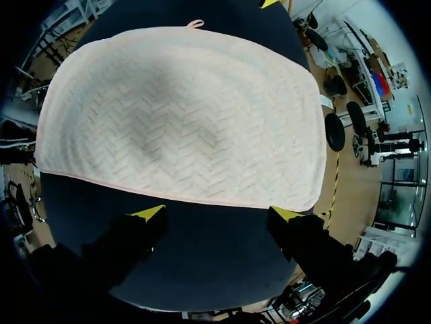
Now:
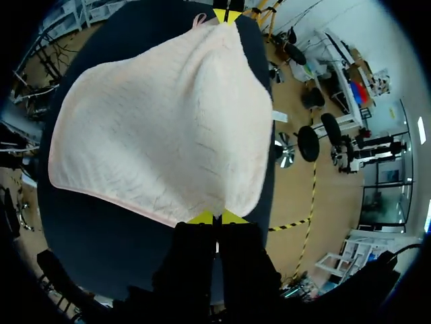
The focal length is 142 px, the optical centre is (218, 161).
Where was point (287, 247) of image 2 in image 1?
hidden
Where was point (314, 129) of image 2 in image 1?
[340, 117]
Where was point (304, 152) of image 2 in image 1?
[331, 141]
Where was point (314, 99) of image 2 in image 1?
[337, 87]
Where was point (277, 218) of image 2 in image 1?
hidden
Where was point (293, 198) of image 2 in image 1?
hidden
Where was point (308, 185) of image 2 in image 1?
[332, 175]
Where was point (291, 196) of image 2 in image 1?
hidden
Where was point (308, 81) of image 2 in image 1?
[329, 68]
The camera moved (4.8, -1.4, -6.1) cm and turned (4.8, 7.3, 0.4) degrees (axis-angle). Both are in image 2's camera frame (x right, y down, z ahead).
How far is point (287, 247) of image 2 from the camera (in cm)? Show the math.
In image 1: hidden, so can't triangulate
Depth by eye ≈ 119.4 cm
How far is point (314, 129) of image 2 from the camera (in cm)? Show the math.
In image 1: (340, 117)
Lens distortion: too large to triangulate
Depth by eye ≈ 136.2 cm
